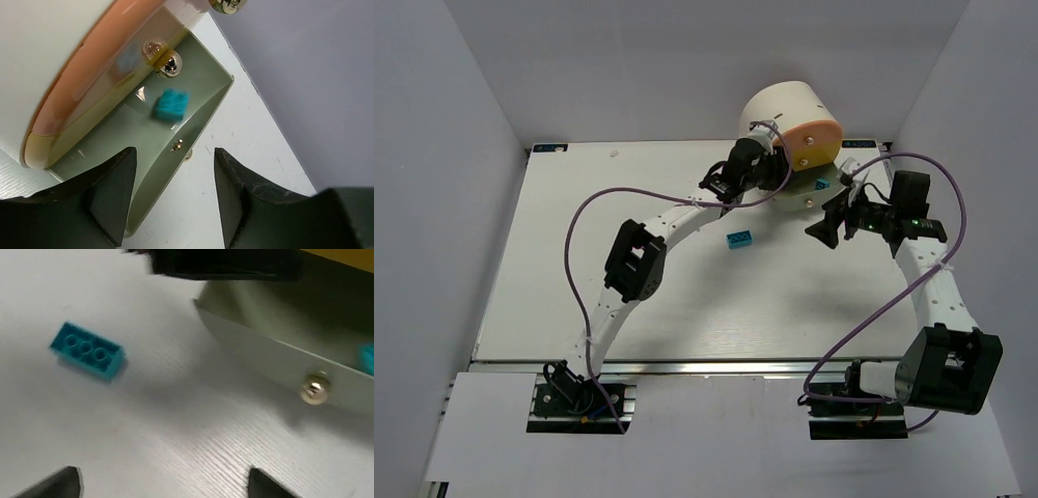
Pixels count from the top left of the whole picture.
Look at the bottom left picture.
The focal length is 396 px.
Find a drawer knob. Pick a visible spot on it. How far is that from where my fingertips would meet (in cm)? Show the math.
Where the fingertips would meet: at (163, 477), depth ≈ 14.9 cm
Drawer knob: at (315, 389), depth ≈ 29.8 cm
Forward = object depth - fingertip depth = 29.8 - 14.9 = 14.9 cm
Right of the fingertips ≈ 10.9 cm
Down from the fingertips ≈ -5.0 cm
Distance = √(forward² + right² + down²) = √(14.9² + 10.9² + (-5.0)²) = 19.1 cm
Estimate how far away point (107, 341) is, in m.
0.37
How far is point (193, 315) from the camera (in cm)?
39.3
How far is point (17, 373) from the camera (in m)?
0.39
